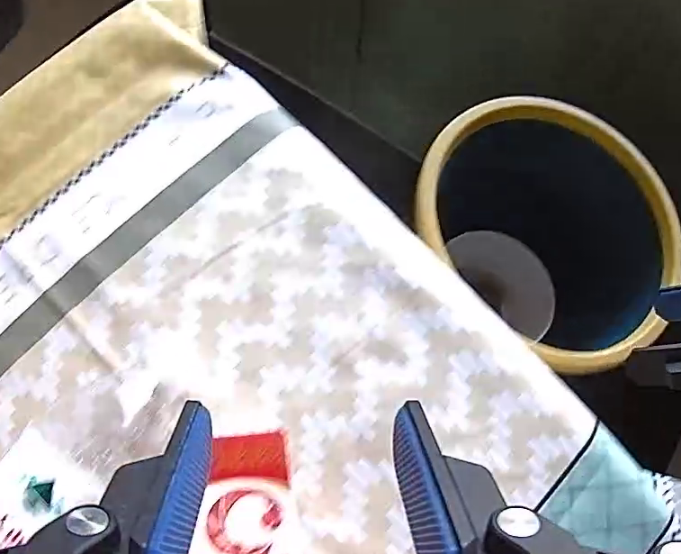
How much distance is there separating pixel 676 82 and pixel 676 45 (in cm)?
5.5

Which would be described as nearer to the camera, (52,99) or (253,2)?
(52,99)

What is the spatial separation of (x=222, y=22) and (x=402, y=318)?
1.090 metres

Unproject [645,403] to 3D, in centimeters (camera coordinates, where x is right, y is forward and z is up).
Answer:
(65.3, 102.9, -26.3)

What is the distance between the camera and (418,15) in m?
0.792

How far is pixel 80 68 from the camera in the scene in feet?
1.134

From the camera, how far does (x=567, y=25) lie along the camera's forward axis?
24.80 inches

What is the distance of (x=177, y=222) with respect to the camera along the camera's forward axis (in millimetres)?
330

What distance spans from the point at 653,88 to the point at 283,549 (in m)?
0.686

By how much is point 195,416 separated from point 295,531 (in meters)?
0.145

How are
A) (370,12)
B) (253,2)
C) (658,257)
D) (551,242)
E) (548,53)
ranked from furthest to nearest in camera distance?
(253,2), (370,12), (548,53), (551,242), (658,257)

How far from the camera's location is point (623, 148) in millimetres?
435

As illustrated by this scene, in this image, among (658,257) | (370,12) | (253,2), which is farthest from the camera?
(253,2)

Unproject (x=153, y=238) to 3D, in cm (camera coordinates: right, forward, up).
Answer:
(-11.4, 32.5, 2.4)

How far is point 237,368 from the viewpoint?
300 millimetres

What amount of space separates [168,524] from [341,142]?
1.110 meters

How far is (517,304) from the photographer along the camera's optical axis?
53.7 centimetres

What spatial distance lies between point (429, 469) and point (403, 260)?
240mm

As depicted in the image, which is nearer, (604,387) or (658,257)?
(658,257)

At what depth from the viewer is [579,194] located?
0.488m

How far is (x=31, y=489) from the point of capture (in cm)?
21.0

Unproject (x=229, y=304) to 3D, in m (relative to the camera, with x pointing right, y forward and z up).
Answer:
(-0.063, 0.314, -0.015)

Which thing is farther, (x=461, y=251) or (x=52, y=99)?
(x=461, y=251)
